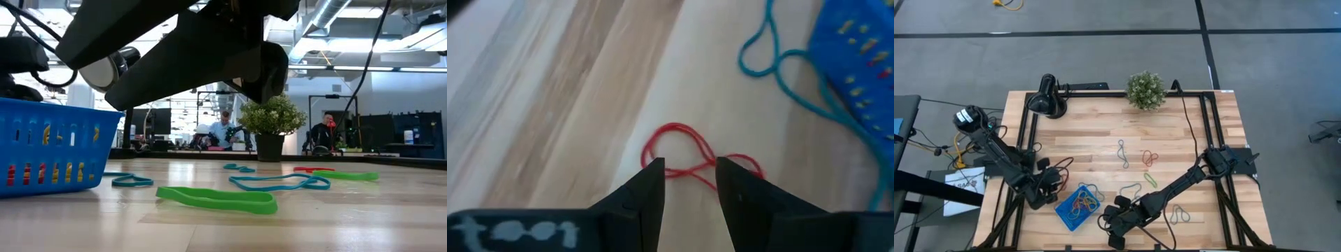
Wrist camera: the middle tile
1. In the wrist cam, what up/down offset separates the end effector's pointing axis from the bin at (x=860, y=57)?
up by 51 millimetres
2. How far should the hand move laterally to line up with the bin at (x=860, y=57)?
right by 79 millimetres
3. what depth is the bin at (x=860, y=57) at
about 106 millimetres
